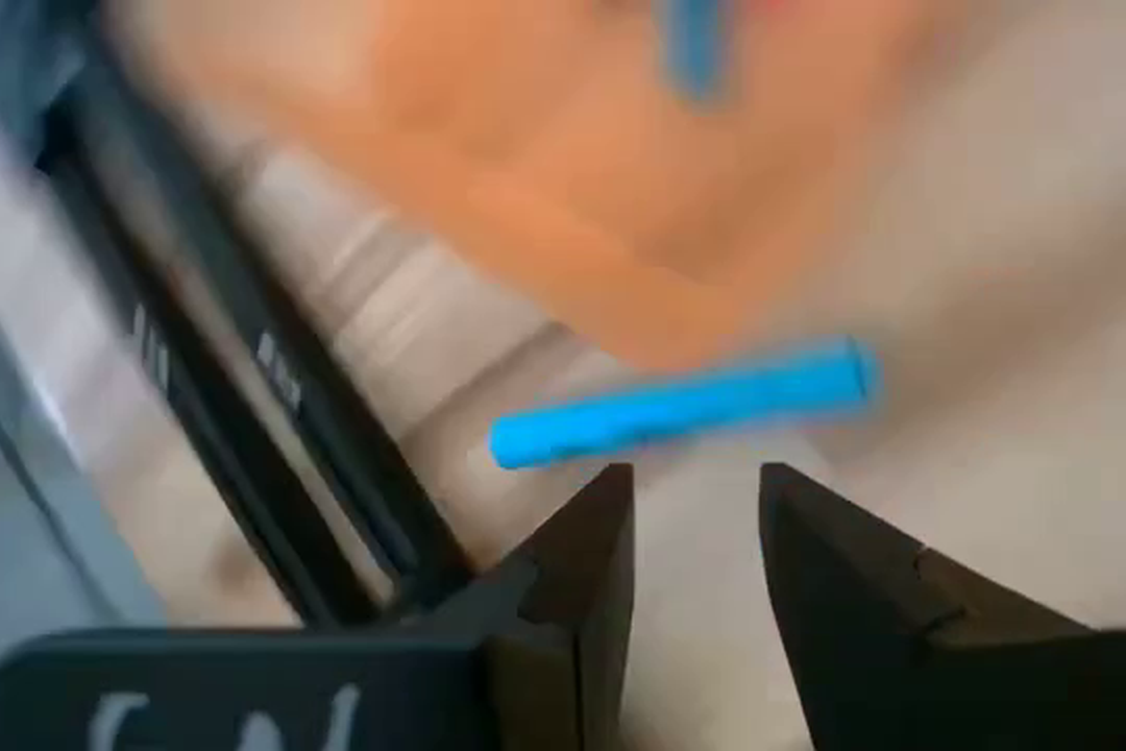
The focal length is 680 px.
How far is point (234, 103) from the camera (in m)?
0.276
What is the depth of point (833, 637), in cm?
7.5
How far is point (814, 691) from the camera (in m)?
0.083
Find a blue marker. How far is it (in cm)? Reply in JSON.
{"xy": [684, 403], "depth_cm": 20.1}
